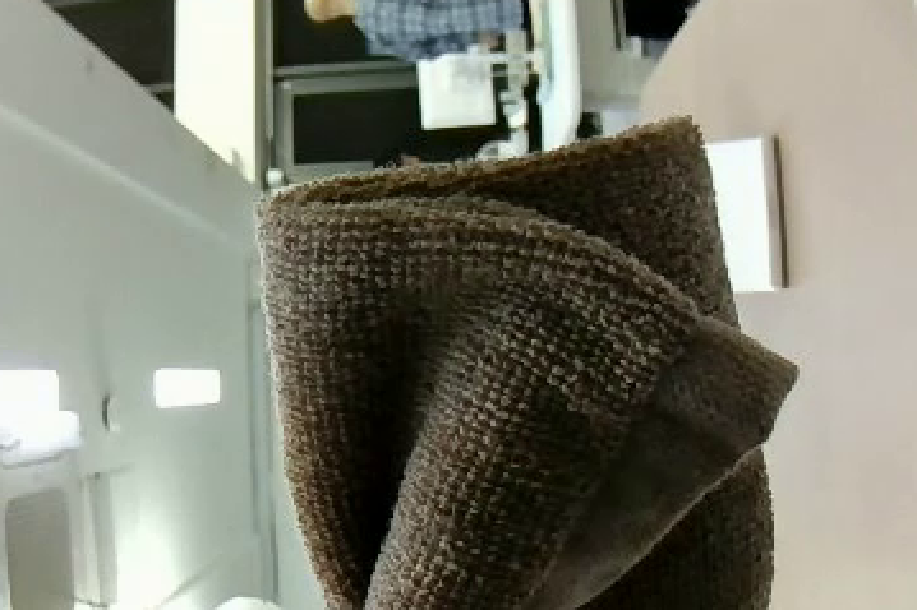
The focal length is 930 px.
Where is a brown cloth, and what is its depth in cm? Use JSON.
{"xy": [522, 384], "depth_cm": 11.4}
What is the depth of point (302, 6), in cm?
603.0
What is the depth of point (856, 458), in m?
0.483
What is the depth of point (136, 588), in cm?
397.0
